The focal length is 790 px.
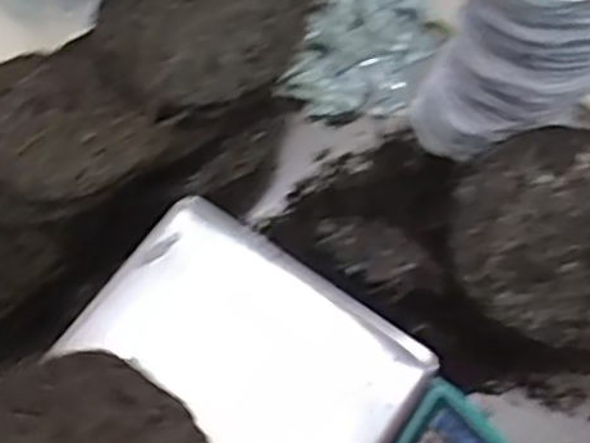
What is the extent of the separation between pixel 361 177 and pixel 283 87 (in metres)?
0.125

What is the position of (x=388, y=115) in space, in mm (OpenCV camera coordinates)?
(98, -112, 843)

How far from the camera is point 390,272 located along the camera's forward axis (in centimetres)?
73.0

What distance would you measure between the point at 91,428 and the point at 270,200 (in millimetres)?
378

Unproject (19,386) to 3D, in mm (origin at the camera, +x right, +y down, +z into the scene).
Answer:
(-178, 106, 500)

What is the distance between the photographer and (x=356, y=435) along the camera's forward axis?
21.31 inches

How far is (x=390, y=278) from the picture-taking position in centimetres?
72.5

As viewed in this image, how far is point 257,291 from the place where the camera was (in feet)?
1.967

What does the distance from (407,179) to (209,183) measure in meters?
0.210

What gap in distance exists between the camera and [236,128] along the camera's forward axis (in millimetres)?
759

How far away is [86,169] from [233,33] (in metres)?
0.196

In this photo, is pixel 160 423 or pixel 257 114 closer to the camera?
pixel 160 423

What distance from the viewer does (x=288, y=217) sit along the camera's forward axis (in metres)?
0.795

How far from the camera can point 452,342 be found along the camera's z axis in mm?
734

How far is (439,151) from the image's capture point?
0.814 m

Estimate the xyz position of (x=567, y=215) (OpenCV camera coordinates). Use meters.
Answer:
(0.234, -0.005, 0.703)

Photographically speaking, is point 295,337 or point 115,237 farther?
point 115,237

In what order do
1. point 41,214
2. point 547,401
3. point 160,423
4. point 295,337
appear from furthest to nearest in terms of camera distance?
point 547,401 > point 41,214 > point 295,337 > point 160,423

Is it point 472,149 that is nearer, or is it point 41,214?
point 41,214

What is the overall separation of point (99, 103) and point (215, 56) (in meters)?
0.120

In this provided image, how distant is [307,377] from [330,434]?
1.62 inches

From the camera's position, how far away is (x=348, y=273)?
0.742m

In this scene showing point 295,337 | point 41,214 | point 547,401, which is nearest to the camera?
point 295,337
